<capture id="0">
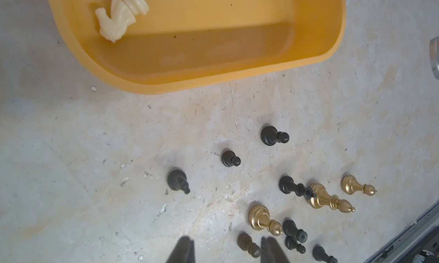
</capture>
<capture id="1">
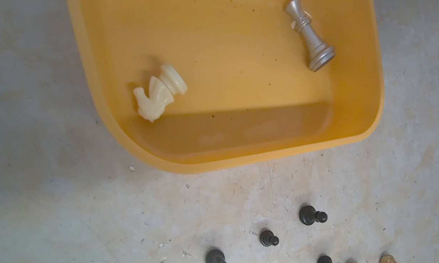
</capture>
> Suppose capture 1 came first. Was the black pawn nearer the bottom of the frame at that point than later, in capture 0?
yes
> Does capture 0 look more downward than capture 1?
yes
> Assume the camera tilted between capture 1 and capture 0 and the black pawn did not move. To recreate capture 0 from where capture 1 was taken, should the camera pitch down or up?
down
